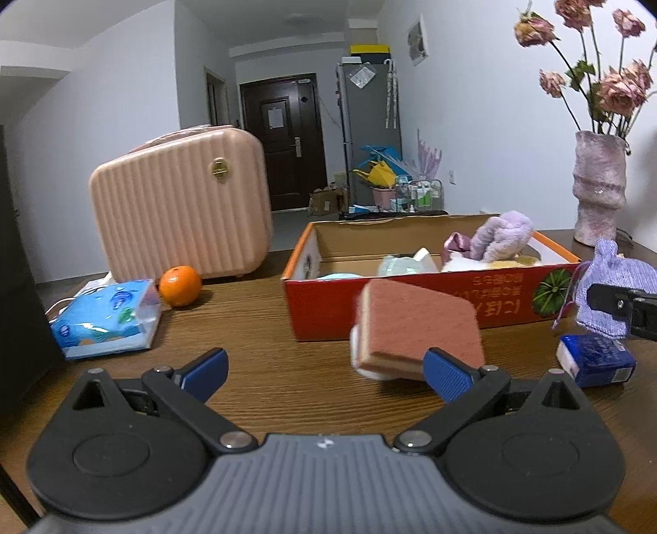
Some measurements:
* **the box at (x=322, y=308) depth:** 28.9cm.
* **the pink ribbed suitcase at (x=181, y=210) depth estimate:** 41.8cm.
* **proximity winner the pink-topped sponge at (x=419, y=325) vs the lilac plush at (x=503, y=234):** The pink-topped sponge.
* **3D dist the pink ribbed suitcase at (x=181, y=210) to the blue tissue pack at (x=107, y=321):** 20.3cm.
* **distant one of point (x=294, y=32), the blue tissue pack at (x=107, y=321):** Point (x=294, y=32).
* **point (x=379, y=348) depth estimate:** 19.6cm.
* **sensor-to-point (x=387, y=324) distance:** 21.4cm.
